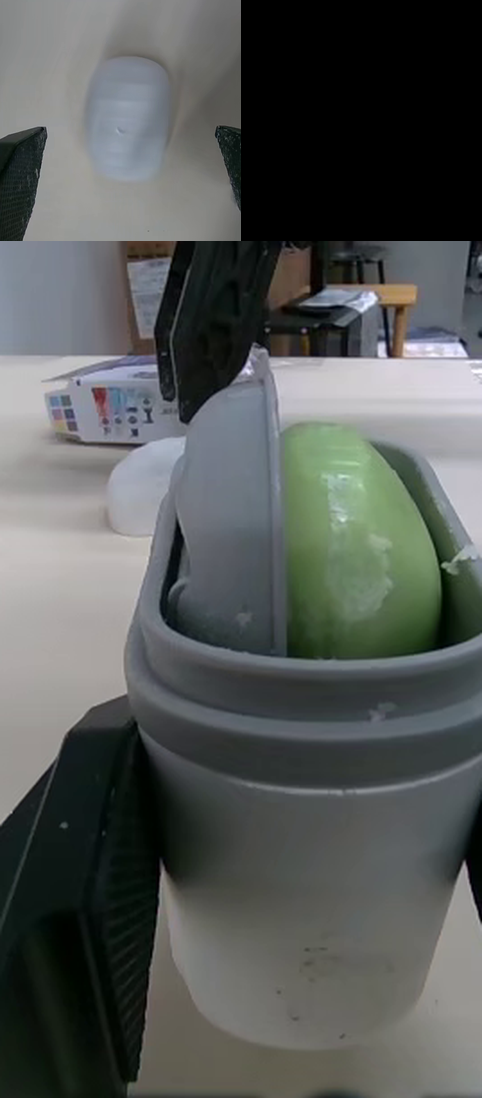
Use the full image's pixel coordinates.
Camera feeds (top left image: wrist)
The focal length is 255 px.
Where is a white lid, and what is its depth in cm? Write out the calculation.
Pixel: (126, 126)
Opposite edges: (121, 179), (133, 56)
Apparent span = √((133 - 121)² + (179 - 56)²) = 124 px
Actual span ≈ 6.0 cm
Distance from the camera = focal length × actual span / apparent span = 255 × 6.0 / 124 = 12.3 cm
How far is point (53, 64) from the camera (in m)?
0.14
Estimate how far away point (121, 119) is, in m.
0.12
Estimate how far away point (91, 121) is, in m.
0.13
